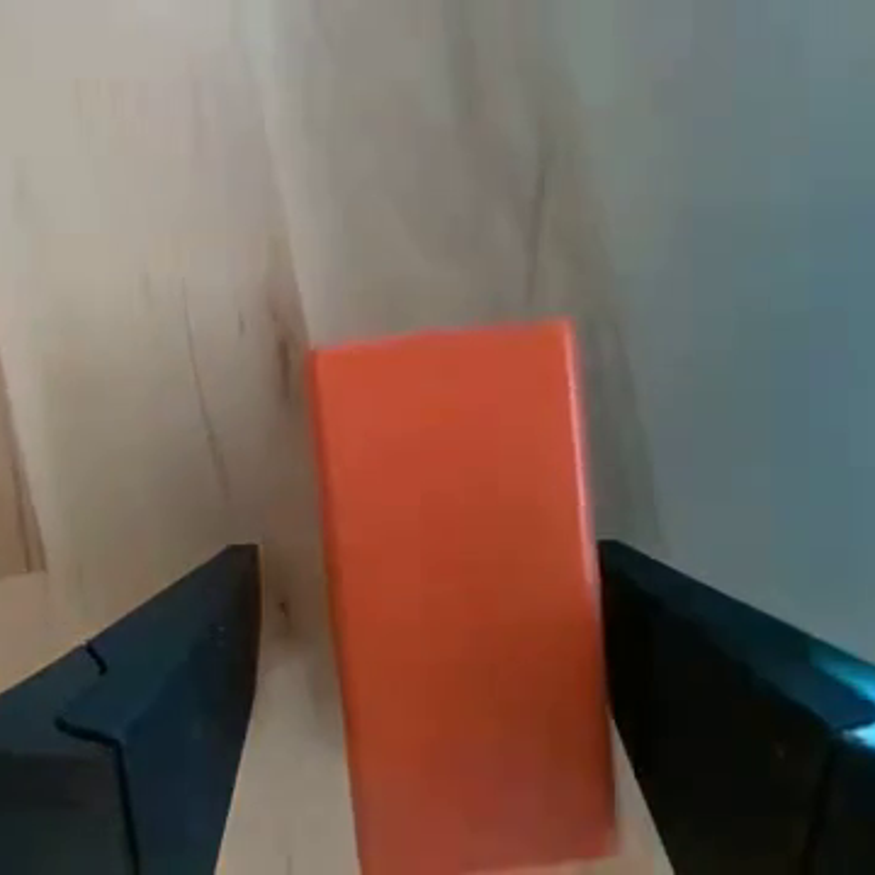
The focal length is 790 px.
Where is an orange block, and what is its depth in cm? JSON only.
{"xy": [448, 404], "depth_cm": 8.2}
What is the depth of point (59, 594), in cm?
11.3
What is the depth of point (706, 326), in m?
0.11
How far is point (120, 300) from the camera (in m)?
0.11
